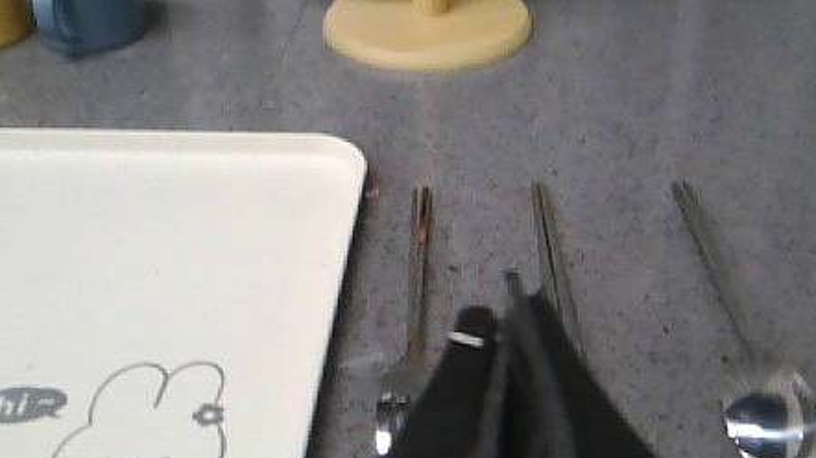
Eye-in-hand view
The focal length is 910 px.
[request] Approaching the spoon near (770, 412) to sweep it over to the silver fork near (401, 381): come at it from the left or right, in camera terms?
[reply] Right.
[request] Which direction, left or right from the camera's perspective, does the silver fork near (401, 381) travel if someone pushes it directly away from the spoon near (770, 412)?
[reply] Left.
